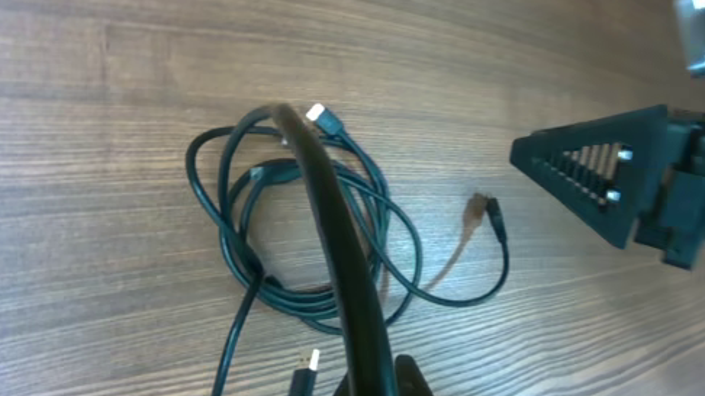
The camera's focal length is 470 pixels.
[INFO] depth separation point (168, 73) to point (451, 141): 4.6 in
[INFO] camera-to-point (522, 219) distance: 19.0 in
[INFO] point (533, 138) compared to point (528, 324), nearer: point (533, 138)
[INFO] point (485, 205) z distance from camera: 18.0 in
